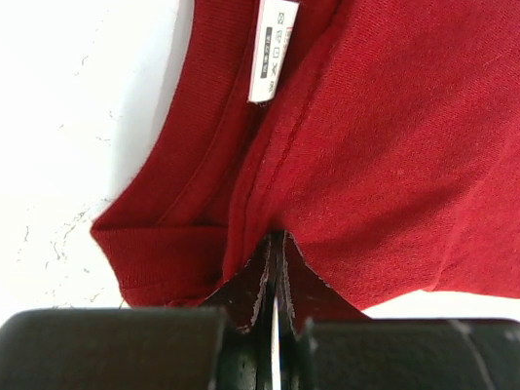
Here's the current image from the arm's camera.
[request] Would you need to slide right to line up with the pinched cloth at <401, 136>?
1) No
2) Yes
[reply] 2) Yes
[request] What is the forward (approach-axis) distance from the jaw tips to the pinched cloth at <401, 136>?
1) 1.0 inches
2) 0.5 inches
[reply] 1) 1.0 inches
